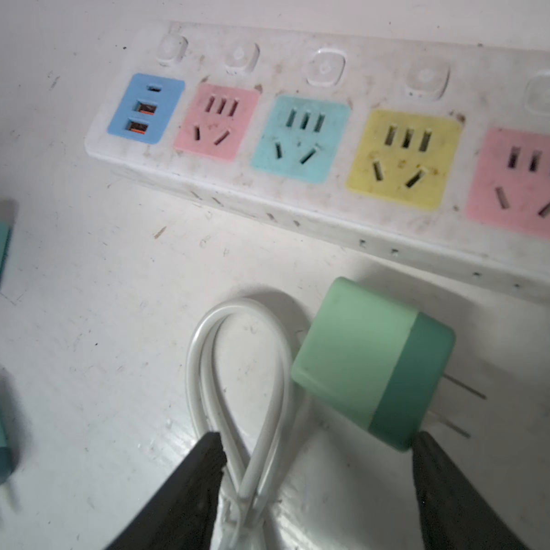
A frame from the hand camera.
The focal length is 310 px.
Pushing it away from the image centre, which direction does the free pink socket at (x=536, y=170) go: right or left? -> Right.
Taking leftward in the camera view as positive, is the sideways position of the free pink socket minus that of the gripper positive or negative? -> Negative.
